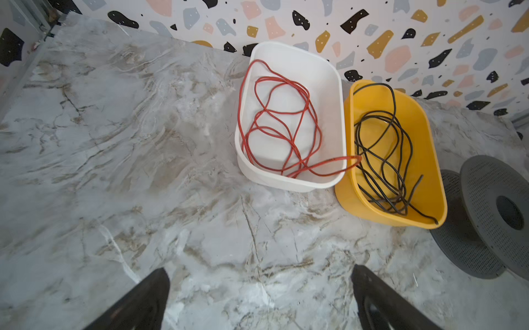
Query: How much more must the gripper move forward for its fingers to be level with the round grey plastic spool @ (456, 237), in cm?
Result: 19.3 centimeters
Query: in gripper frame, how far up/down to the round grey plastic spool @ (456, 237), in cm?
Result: 16.5 centimeters down
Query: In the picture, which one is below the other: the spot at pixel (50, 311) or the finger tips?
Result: The spot at pixel (50, 311)
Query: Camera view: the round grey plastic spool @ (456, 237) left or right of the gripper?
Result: Right
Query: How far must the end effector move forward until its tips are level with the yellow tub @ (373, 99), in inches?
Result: 12.7 inches
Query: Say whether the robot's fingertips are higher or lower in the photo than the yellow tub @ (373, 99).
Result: Lower
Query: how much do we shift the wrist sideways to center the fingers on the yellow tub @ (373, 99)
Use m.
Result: 0.225 meters to the right
